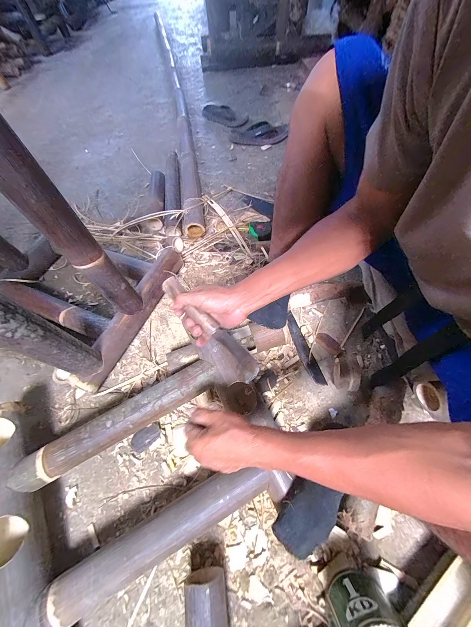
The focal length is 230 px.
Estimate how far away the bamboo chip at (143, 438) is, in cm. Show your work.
Edges: (130, 447), (160, 427)
Real span ≈ 8.0 cm
Span in the image = √((160 - 130)² + (447 - 427)²) = 36 px
Depth = focal length · real span / span in the image = 230 · 8.0 / 36 = 51.1 cm
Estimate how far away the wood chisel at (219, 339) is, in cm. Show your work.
Edges: (162, 285), (253, 381)
Real span ≈ 23.7 cm
Span in the image = √((253 - 162)² + (381 - 285)²) = 132 px
Depth = focal length · real span / span in the image = 230 · 23.7 / 132 = 41.3 cm
